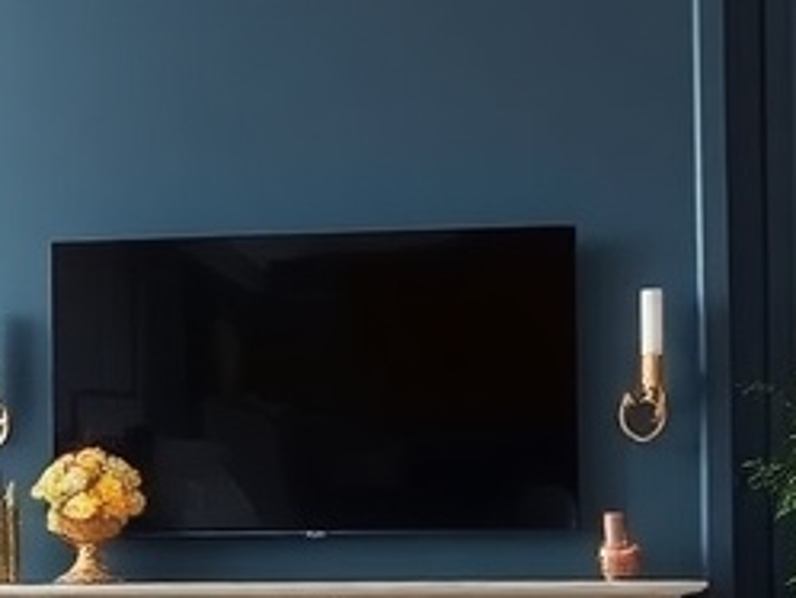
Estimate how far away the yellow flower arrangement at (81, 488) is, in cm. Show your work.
Endpoints: (31, 494), (144, 494)
True span: about 28.0 cm
Apparent span = 144 - 31 = 113 px
Focal length: about 2450 px
Depth = focal length * true span / apparent span = 2450 * 28.0 / 113 = 607.1 cm
